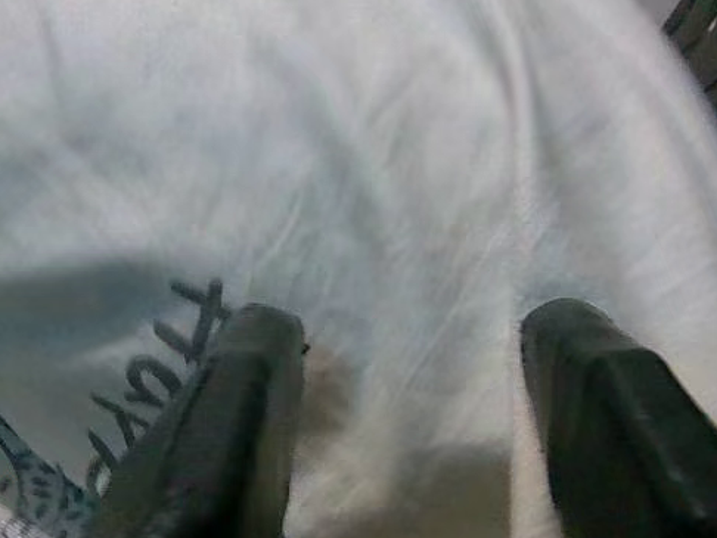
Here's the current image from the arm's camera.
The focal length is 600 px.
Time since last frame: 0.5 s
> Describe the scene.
Two dark gripper fingers reach in from the bottom over a large, pale, wrinkled cloth. Dark lettering and a bluish patterned area are at the lower left. The image is somewhat blurry, and a bit of dark background shows at the top right.
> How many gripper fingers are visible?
Two
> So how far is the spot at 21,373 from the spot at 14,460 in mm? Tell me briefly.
62 millimetres or so.
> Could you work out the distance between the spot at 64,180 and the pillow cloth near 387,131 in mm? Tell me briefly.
Roughly 68 millimetres in a straight line.
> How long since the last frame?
It has been 0.5 s since the last frame.
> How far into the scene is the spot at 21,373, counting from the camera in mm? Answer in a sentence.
The depth is 151 millimetres.
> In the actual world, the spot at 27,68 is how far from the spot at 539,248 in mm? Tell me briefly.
115 millimetres or so.
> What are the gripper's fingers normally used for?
Grasping and holding objects
